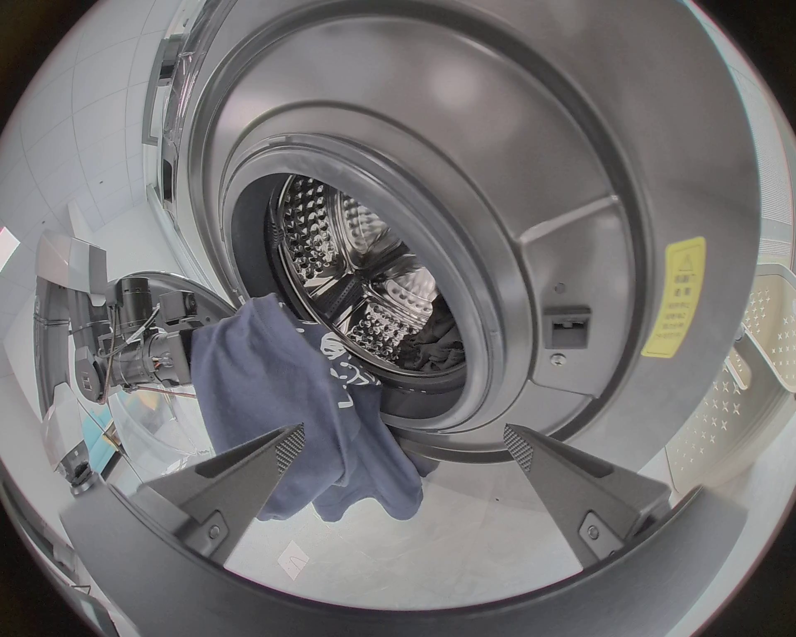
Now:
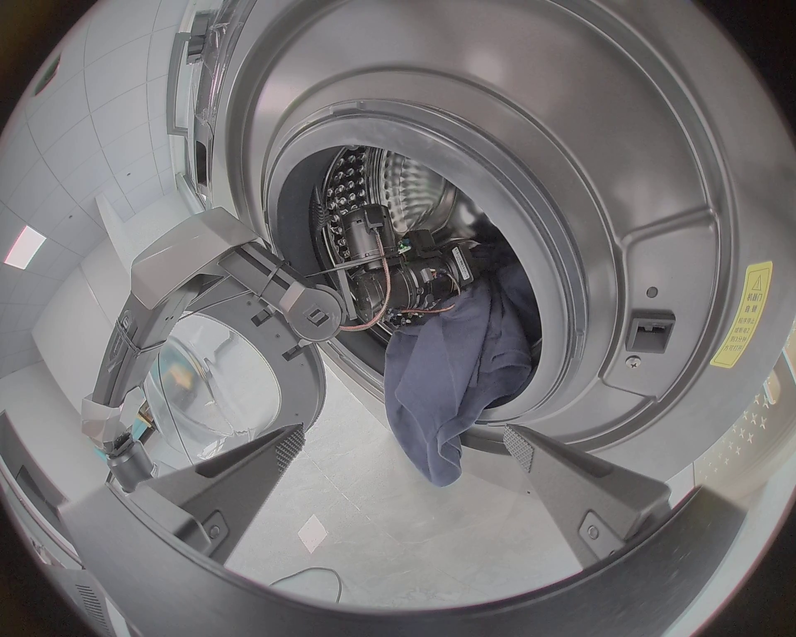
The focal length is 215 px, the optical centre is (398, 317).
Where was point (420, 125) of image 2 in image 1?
[332, 154]
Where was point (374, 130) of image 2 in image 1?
[300, 160]
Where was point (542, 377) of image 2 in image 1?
[473, 381]
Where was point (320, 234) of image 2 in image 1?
[276, 252]
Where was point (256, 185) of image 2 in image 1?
[215, 204]
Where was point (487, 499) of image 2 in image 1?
[458, 510]
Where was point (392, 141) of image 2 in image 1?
[313, 170]
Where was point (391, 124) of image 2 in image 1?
[311, 154]
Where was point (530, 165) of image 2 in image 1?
[422, 180]
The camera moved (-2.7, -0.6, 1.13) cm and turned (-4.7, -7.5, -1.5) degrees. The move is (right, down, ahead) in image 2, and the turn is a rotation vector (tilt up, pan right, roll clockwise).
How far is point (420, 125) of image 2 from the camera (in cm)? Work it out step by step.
Same point in image 1: (332, 154)
Lens distortion: too large to triangulate
Depth ≈ 7.0 cm
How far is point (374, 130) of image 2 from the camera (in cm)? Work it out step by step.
Same point in image 1: (300, 160)
Lens distortion: too large to triangulate
Depth ≈ 7.9 cm
